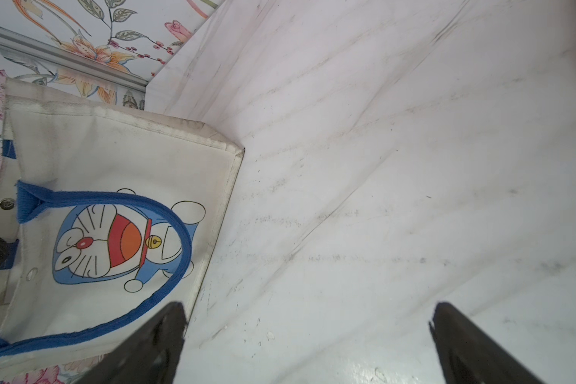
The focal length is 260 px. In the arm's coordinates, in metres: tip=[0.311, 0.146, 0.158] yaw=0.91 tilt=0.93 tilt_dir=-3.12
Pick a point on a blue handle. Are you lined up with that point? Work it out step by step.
Blue handle: pixel (37, 197)
Spot straight below the gripper: (427, 273)
Gap right in the picture: about -0.275 m
Gap up in the picture: about 0.055 m
Picture right, in the arm's axes = (cos(yaw), sin(yaw)) = (cos(0.91), sin(0.91)) = (0.614, 0.790)
Picture up, in the arm's axes = (-sin(yaw), cos(yaw)) = (-0.790, 0.614)
Move = gap right * picture right + gap up * picture up = -0.275 * (0.614, 0.790) + 0.055 * (-0.790, 0.614) = (-0.212, -0.183) m
New position = tip + move = (0.311, 0.146) + (-0.212, -0.183) = (0.099, -0.037) m
Length of the move = sqrt((-0.212)^2 + (-0.183)^2) = 0.280 m
Lined up (within 0.02 m)? 0.280 >= 0.02, so no
